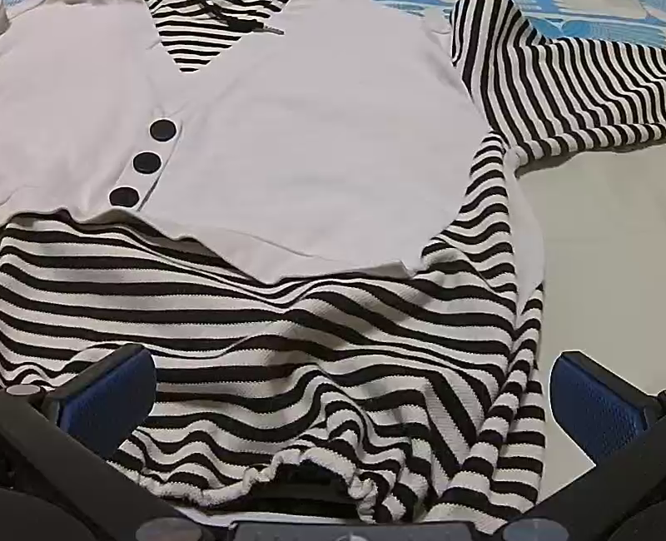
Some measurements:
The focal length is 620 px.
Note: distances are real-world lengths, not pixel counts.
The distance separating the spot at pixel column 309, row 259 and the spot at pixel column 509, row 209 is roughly 130 millimetres.
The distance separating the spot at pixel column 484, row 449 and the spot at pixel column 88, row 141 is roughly 328 millimetres.
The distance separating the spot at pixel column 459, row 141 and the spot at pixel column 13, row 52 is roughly 413 millimetres.
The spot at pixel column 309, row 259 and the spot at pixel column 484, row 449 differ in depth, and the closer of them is the spot at pixel column 484, row 449.
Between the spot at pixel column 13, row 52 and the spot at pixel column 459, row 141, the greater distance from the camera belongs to the spot at pixel column 13, row 52.
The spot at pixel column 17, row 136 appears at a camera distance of 420 millimetres.
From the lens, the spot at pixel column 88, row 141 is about 412 millimetres away.
